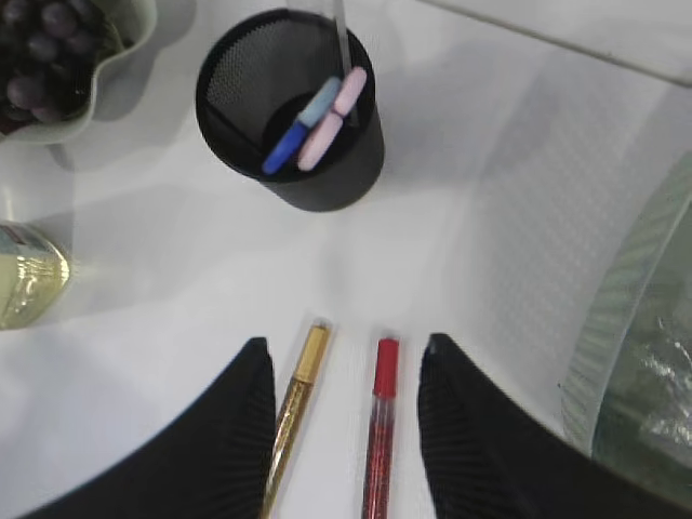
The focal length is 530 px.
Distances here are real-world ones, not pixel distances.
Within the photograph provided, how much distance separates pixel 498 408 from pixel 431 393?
0.067 ft

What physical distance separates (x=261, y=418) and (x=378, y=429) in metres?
0.22

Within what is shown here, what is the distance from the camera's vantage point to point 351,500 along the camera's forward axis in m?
0.31

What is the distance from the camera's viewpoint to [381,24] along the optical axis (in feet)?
1.12

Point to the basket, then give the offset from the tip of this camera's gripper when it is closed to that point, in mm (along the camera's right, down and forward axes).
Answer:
[639,367], offset (155, 42, 162)

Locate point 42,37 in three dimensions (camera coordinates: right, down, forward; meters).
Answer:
(-0.171, -0.113, 0.299)

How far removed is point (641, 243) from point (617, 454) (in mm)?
112

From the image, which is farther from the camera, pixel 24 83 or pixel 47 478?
pixel 47 478

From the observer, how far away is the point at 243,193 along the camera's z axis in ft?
1.12

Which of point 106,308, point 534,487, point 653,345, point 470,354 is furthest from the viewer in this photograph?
point 106,308

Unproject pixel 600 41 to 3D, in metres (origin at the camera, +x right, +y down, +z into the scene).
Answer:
(0.151, -0.118, 0.321)

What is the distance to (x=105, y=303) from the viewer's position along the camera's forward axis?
0.35m

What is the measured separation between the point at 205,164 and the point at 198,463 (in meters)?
0.29

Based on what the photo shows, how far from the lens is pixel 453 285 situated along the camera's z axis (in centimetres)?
31.7

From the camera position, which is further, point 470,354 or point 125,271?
point 125,271

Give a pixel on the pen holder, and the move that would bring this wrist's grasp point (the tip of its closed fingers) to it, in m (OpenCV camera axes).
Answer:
[289,107], offset (-0.035, -0.106, 0.206)

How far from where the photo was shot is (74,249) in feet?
1.16

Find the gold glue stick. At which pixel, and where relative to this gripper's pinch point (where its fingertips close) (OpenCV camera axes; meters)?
(295, 416), offset (-0.030, 0.079, 0.191)

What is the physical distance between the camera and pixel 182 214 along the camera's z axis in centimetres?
34.6

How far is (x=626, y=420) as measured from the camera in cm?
28.5
